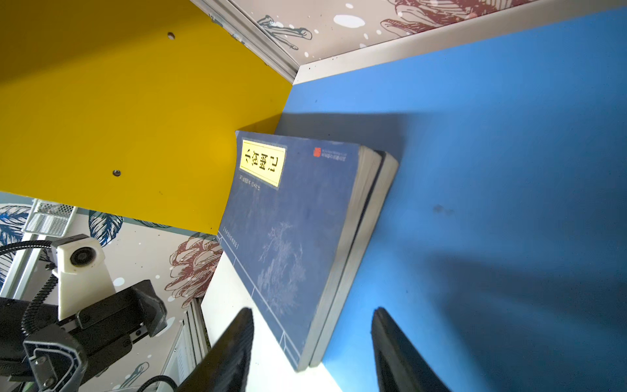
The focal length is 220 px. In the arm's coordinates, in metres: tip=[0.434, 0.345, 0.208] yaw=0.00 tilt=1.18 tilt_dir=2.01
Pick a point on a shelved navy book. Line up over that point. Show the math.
Shelved navy book: at (310, 188)
Going straight down, the gripper lands at: (371, 320)
Offset right in the picture ≈ -0.013 m
Offset up in the picture ≈ 0.073 m
Picture right, in the arm's axes = (cos(yaw), sin(yaw)) = (cos(0.00), sin(0.00)) = (1.000, 0.000)
Picture up, in the arm's axes = (-sin(yaw), cos(yaw)) = (0.000, 1.000)
Move = offset right × picture right + offset up × picture up = -0.013 × (1.000, 0.000) + 0.073 × (0.000, 1.000) = (-0.013, 0.073) m
New position = tip + move = (0.434, 0.345) + (-0.013, 0.073) = (0.421, 0.418) m
Distance to move = √((-0.013)² + 0.073²) = 0.074 m
Lined up before the move (within 0.02 m)? 0.074 ≥ 0.02, so no
